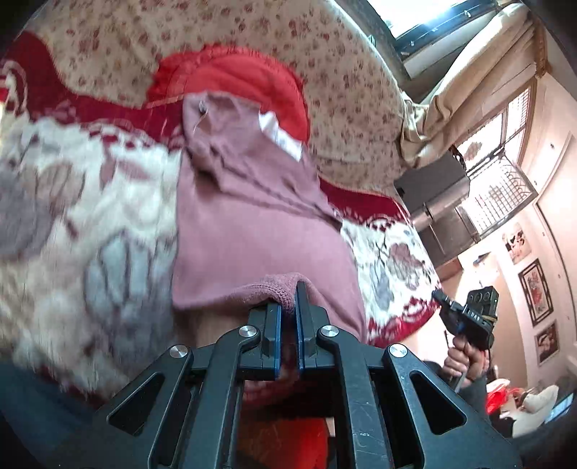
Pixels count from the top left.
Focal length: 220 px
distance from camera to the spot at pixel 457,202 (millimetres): 1363
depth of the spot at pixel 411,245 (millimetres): 727
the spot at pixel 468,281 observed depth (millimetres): 3276
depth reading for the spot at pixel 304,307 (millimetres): 96
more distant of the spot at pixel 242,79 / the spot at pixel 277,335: spot at pixel 242,79
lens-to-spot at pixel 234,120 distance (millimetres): 344
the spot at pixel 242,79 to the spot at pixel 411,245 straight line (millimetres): 750
